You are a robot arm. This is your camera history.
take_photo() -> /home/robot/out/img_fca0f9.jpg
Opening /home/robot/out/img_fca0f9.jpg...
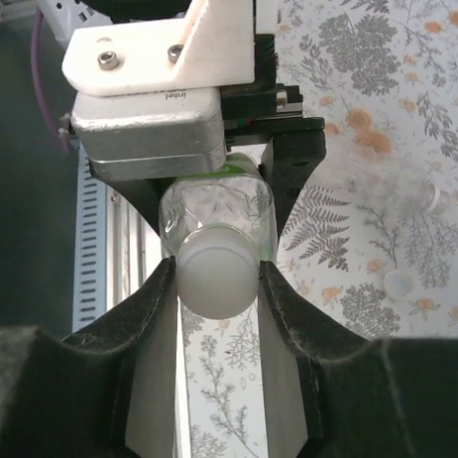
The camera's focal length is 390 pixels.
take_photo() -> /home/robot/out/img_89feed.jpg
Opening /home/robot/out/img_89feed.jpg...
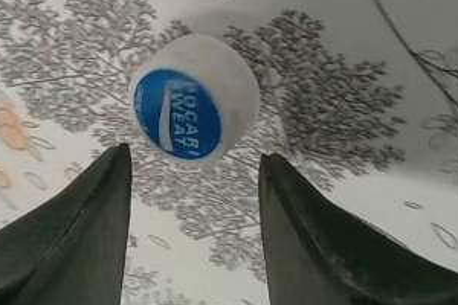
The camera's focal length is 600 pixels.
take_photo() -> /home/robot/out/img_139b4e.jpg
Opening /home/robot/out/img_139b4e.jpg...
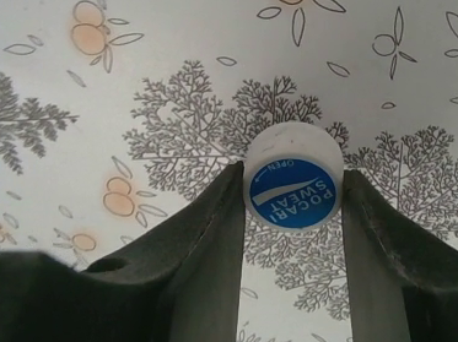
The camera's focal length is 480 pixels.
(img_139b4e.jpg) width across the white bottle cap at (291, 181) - 0.028 m
